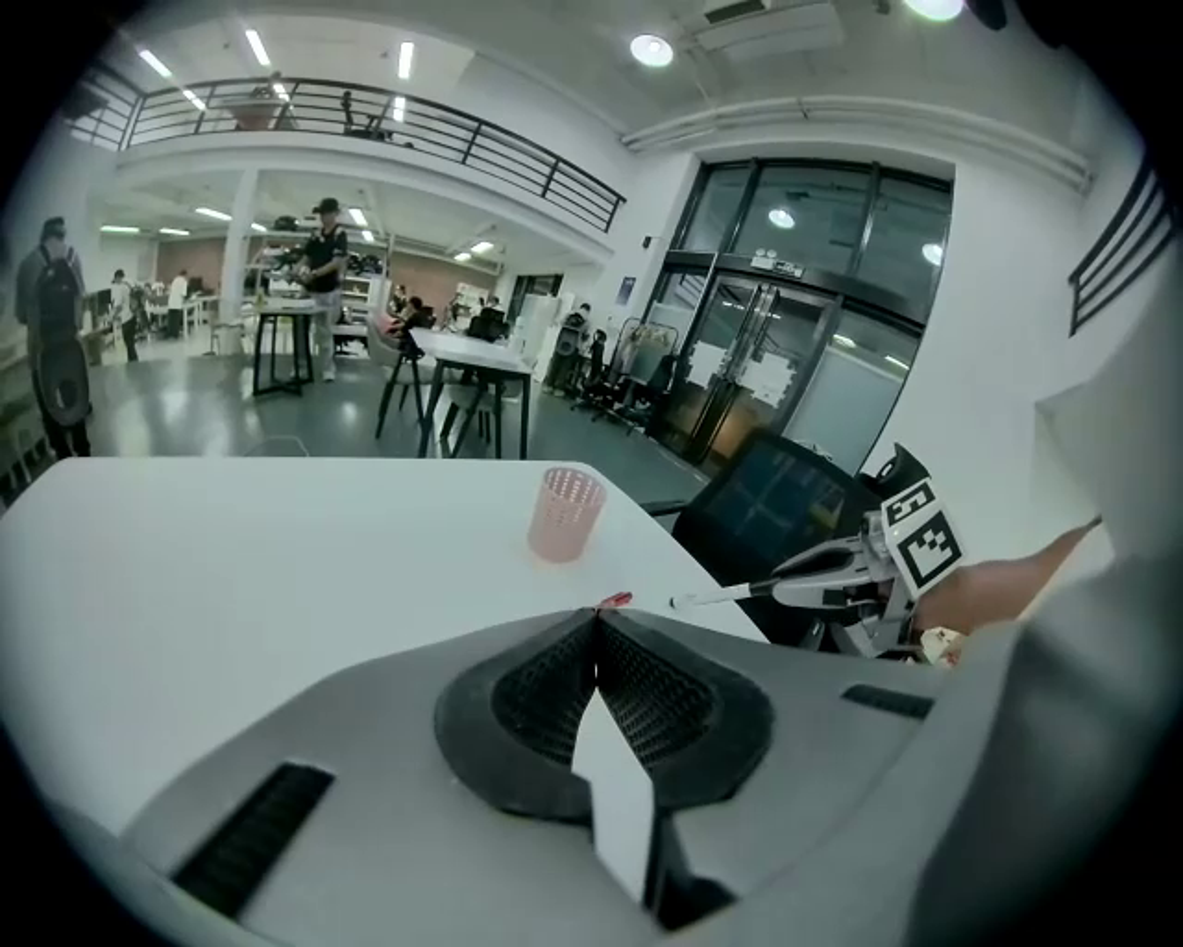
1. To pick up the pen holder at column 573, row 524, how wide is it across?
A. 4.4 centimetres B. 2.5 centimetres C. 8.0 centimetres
C
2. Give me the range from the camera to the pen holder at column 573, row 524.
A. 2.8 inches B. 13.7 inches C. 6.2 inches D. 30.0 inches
B
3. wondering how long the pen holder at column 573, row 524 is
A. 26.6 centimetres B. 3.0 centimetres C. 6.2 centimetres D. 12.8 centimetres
D
